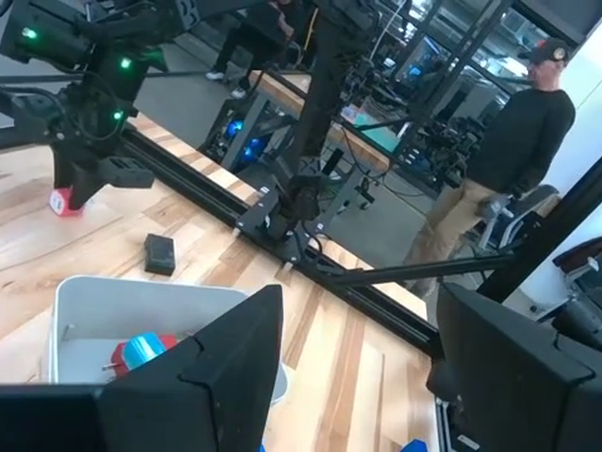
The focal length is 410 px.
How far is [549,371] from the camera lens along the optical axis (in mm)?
59

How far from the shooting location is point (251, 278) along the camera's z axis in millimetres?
638

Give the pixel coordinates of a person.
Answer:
(527, 126)

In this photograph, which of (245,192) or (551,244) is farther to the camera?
(245,192)

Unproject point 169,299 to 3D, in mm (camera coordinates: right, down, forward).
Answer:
(-134, 75, 426)

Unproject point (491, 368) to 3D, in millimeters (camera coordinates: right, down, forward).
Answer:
(37, 28, 77)

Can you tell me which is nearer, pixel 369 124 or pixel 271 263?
pixel 271 263

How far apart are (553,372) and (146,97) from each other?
3565mm

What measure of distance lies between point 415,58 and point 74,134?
3173 millimetres

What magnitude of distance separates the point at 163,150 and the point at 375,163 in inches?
50.32

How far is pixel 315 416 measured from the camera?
483 millimetres

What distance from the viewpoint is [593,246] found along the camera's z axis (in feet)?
11.68

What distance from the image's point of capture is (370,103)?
2.73 m

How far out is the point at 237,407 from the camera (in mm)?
69

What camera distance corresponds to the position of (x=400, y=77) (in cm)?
320.6

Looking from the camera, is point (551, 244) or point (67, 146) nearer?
point (67, 146)

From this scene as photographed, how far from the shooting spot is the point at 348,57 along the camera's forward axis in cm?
55.0

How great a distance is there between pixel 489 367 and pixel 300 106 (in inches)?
72.98
